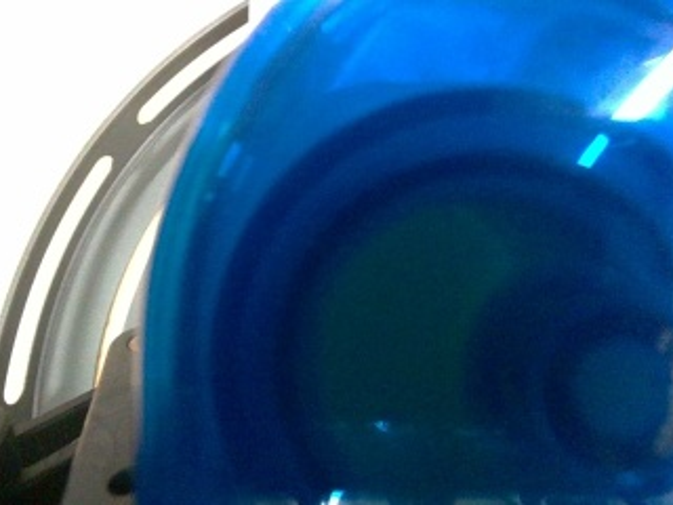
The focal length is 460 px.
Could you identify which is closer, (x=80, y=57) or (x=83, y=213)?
(x=83, y=213)

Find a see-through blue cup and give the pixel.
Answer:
(436,261)

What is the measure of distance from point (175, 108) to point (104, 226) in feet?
0.217

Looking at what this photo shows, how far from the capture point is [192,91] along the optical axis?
0.214 m

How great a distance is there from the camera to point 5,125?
0.212 meters

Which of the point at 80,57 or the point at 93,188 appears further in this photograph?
the point at 80,57

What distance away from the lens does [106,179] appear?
0.201 meters

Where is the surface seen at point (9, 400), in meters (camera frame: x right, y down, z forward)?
(-0.135, 0.062, 0.176)

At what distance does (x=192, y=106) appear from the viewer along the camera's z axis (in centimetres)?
21.7

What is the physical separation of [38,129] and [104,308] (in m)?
0.096

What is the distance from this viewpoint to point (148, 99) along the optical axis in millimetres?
192

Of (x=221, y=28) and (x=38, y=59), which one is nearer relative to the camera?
(x=221, y=28)

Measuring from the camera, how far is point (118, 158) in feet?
0.660

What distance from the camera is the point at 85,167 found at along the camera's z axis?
0.180m

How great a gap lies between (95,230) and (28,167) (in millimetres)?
50

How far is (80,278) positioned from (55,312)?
1.9 centimetres

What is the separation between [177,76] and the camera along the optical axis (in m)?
0.204

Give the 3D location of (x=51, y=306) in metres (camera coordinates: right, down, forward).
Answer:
(-0.131, 0.025, 0.198)
